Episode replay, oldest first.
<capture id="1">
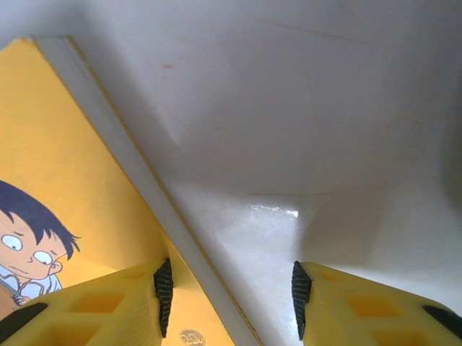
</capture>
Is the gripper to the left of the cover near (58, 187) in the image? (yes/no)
no
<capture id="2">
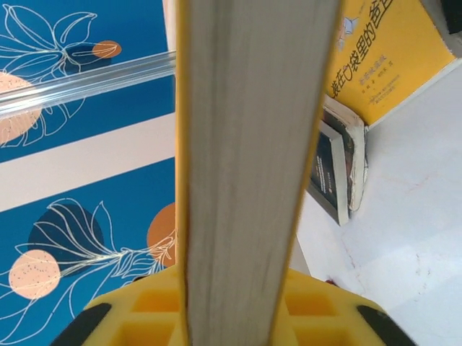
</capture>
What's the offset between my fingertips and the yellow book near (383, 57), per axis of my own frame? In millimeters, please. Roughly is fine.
right: 124 mm, up: 53 mm, forward: 184 mm
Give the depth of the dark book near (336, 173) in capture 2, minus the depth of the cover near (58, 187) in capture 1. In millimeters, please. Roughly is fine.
245 mm
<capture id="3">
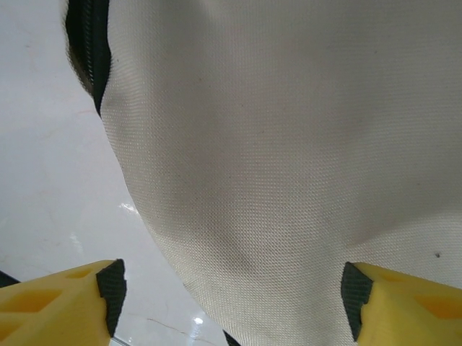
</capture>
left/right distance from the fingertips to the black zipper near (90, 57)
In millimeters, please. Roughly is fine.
left: 51 mm
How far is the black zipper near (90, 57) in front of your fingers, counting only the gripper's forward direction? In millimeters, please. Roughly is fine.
39 mm
